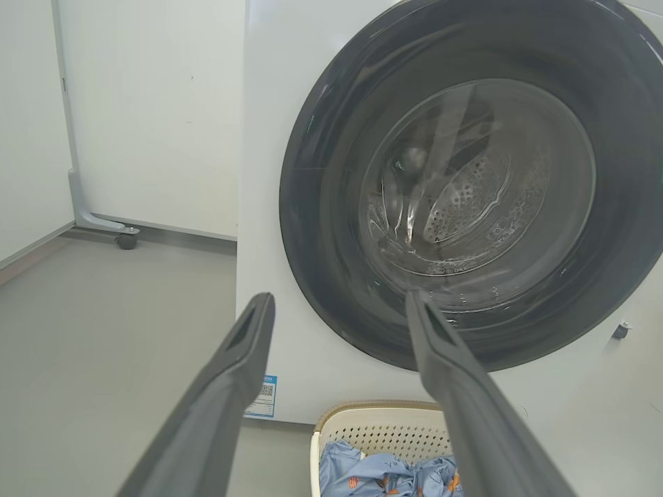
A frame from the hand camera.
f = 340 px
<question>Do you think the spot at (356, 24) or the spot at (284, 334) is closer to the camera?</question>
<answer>the spot at (356, 24)</answer>
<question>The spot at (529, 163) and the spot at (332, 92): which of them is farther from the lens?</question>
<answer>the spot at (529, 163)</answer>
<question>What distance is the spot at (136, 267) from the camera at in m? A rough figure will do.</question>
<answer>about 0.91 metres</answer>
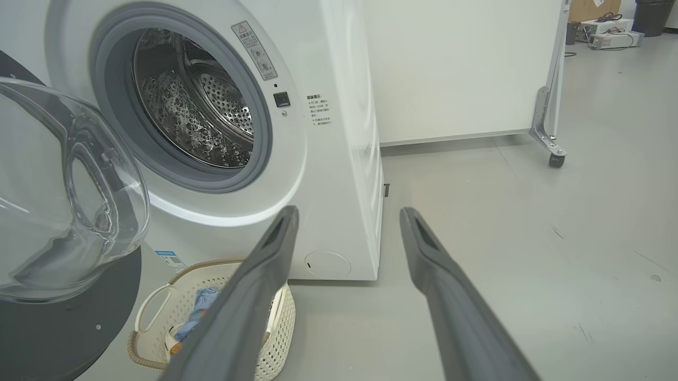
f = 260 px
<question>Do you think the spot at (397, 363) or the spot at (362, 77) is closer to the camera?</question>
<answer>the spot at (397, 363)</answer>
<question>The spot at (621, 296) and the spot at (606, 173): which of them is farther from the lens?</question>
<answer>the spot at (606, 173)</answer>
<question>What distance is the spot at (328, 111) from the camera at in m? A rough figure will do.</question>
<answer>about 0.36 metres</answer>
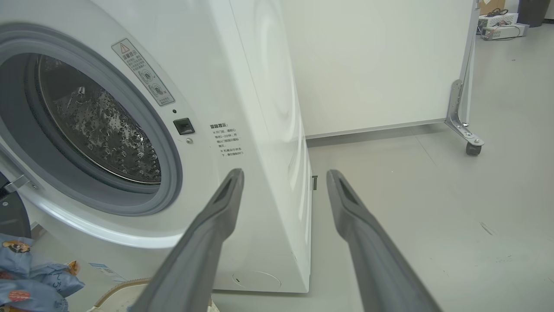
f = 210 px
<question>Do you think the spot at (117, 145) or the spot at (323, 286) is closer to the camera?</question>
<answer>the spot at (323, 286)</answer>
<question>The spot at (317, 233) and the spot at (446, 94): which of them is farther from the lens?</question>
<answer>the spot at (446, 94)</answer>
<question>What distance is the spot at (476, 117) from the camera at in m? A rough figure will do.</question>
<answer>about 0.85 metres</answer>
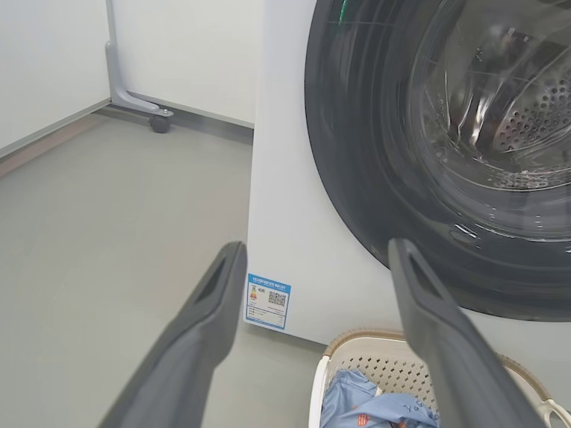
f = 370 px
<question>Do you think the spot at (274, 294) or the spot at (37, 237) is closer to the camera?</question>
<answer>the spot at (274, 294)</answer>
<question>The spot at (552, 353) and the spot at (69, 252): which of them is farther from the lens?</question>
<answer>the spot at (69, 252)</answer>
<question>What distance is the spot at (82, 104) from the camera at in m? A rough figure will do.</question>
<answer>about 0.96 metres</answer>
